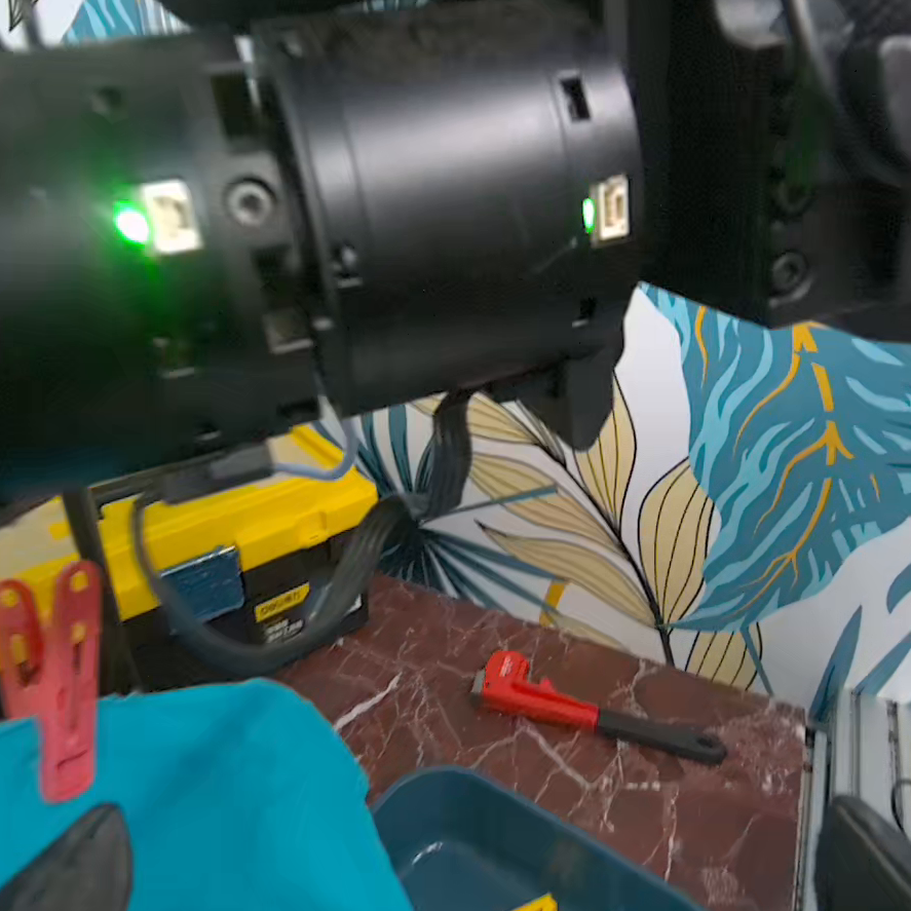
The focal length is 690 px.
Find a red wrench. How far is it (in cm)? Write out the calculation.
Position in the image: (545, 700)
Opposite edges: (481, 674), (727, 748)
Apparent size = √((727 - 481)² + (748 - 674)²) = 257 px
True size ≈ 21.9 cm
Depth = focal length × true size / apparent size = 690 × 21.9 / 257 = 58.8 cm
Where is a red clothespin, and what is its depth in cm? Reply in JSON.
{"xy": [47, 674], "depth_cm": 17.9}
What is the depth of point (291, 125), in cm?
8.5
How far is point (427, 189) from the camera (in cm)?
8.9
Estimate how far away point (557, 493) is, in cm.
71.6
